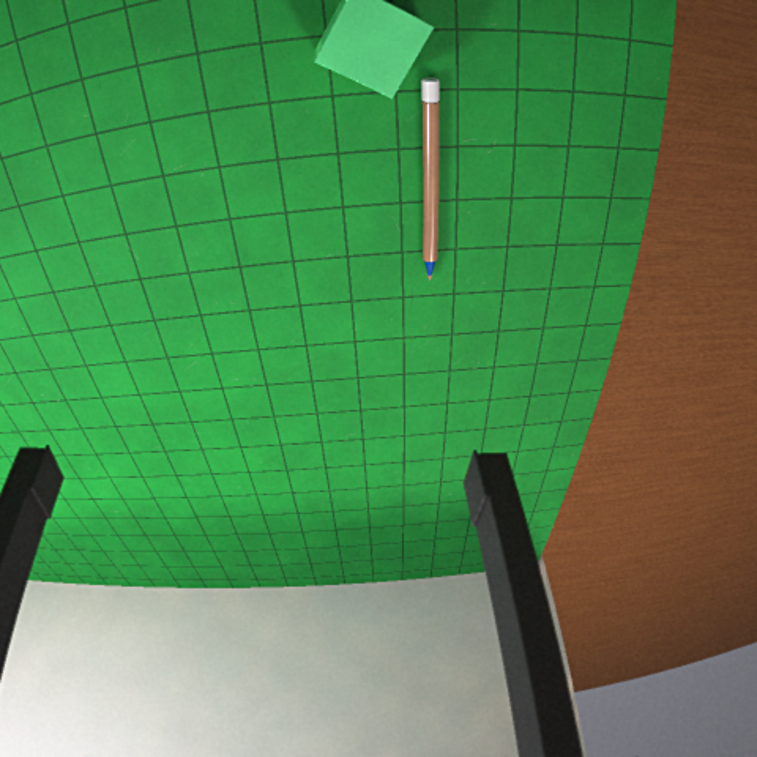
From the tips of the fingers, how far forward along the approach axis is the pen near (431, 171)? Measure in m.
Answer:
0.250 m in the pointing direction.
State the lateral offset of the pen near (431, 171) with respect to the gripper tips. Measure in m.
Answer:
Looks like 0.089 m to the right.
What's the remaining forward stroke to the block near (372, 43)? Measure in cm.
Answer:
Approximately 21.4 cm.
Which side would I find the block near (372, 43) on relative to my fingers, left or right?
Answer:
Right!
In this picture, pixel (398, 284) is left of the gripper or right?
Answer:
Pretty sure it's right.
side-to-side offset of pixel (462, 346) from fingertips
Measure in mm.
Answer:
Should be 133 mm to the right.
